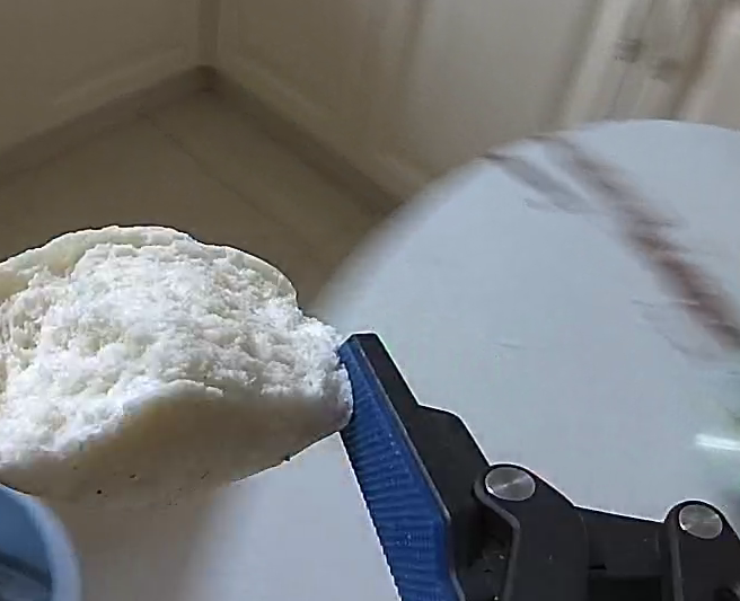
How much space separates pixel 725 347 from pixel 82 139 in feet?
3.775

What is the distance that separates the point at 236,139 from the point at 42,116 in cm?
36.5

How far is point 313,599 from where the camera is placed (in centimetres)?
16.6

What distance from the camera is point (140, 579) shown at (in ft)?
2.433

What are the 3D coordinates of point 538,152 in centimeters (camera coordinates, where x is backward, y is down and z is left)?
(-30.0, -6.1, -7.7)

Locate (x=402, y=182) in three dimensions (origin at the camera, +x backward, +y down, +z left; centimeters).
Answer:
(-111.0, -18.5, -5.3)

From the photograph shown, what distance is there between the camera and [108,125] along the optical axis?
1.177 m

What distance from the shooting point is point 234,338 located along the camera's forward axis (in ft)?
0.316

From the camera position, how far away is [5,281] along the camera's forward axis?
9.9 centimetres

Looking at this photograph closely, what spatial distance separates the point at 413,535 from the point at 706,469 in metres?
0.180

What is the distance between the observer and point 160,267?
0.339ft

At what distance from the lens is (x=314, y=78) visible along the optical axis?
1.108 meters

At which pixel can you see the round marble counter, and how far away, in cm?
[555, 299], 24.8 cm

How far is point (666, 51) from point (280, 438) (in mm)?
764

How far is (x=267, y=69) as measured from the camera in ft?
3.834

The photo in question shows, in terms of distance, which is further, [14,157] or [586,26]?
[14,157]

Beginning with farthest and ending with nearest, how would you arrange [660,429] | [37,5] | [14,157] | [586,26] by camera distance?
[14,157] → [37,5] → [586,26] → [660,429]

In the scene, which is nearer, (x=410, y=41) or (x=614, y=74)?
(x=614, y=74)
